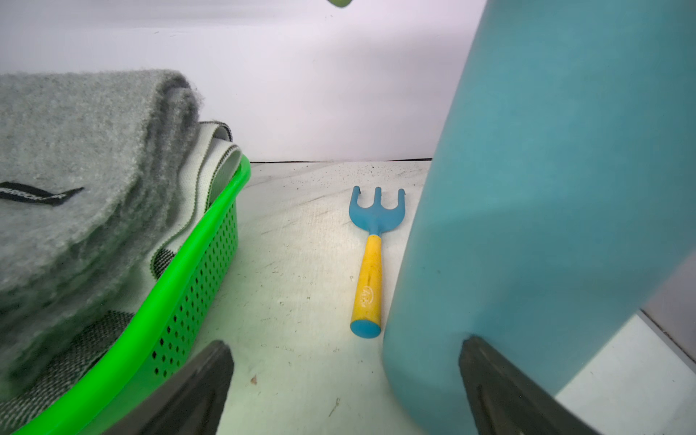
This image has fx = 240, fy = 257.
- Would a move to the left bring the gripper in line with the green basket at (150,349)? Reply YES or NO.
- YES
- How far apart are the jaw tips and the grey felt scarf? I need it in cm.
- 21.8 cm
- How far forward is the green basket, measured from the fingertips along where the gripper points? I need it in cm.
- 1.5 cm
